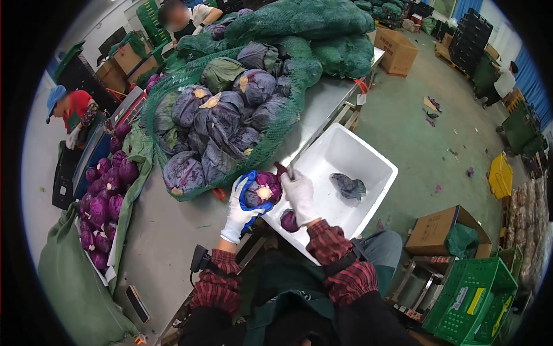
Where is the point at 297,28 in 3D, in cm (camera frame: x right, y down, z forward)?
(1.9, -56.9, 47.2)

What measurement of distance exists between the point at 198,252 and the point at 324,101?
0.656 meters

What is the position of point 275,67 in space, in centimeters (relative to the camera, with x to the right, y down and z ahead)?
(-6.2, -41.0, 53.8)

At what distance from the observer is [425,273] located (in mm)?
975

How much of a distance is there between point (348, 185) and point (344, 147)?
23.3 cm

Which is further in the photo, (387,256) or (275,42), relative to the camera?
(275,42)

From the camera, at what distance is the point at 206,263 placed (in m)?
0.358

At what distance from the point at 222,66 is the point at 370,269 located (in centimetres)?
67.2

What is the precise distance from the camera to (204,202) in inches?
20.57

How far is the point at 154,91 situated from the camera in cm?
45.3

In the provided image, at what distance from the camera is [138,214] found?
531mm

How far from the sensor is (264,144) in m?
0.472

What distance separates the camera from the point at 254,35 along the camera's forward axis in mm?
473

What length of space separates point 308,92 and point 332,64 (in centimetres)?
16.4

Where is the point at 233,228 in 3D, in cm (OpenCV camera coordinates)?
(-14.1, 11.1, 39.6)

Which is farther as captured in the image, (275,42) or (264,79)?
(275,42)

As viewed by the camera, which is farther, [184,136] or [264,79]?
[184,136]

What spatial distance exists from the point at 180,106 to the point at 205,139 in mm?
131

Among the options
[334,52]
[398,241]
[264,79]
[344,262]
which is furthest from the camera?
[334,52]

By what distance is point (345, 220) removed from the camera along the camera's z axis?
0.983 meters

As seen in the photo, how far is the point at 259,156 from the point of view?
0.485 meters

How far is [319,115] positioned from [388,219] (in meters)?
1.133

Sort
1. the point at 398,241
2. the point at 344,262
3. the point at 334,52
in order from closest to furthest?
the point at 344,262, the point at 398,241, the point at 334,52
